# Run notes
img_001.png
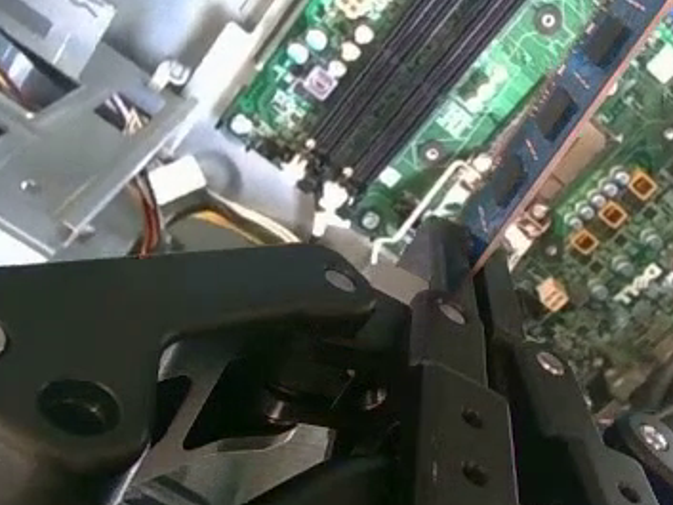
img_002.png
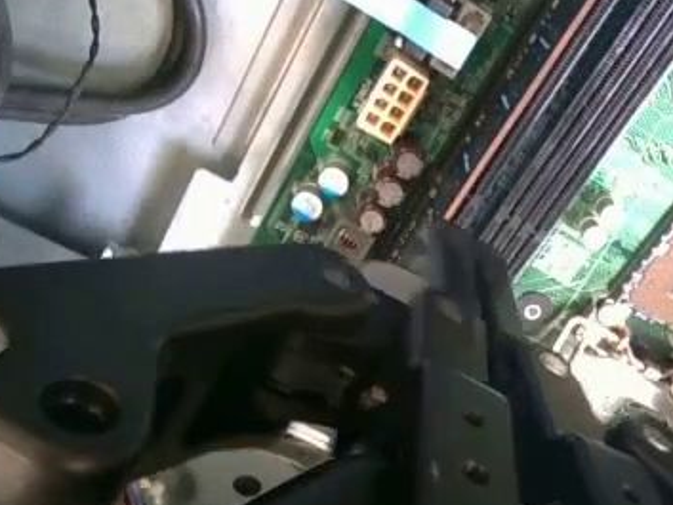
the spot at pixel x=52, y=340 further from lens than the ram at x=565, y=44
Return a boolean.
False
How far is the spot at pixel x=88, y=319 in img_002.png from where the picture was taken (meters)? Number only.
0.081
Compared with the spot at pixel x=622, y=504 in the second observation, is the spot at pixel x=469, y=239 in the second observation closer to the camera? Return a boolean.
False
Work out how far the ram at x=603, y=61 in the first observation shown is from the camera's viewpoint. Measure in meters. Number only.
0.139
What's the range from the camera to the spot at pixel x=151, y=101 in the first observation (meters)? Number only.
0.334
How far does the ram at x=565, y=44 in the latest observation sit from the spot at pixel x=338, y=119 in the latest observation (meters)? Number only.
0.065
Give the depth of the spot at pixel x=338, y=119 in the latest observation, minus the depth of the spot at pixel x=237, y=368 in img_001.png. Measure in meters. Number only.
0.089
